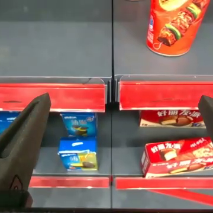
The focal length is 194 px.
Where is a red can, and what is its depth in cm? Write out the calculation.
Pixel: (175, 24)
Endpoints: (148, 28), (198, 28)
Span in the image = 198 - 148 = 50 px
True span ≈ 6.4 cm
Depth = focal length × true span / span in the image = 194 × 6.4 / 50 = 24.8 cm
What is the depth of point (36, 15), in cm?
34.9
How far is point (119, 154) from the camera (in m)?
0.607
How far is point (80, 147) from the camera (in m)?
0.487
